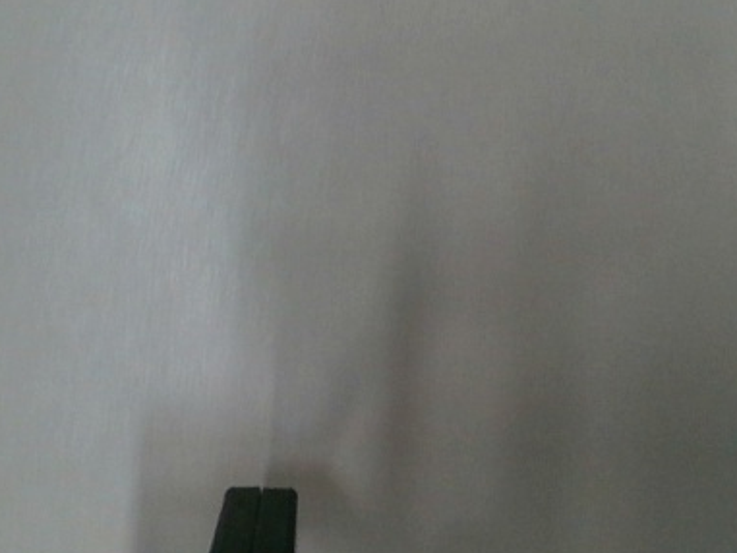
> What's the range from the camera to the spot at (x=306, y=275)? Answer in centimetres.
16.2
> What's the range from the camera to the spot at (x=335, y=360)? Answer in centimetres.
16.3
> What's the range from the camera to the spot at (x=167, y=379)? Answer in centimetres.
16.1
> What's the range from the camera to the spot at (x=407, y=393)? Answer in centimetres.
16.3
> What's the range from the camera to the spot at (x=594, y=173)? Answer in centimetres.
16.3
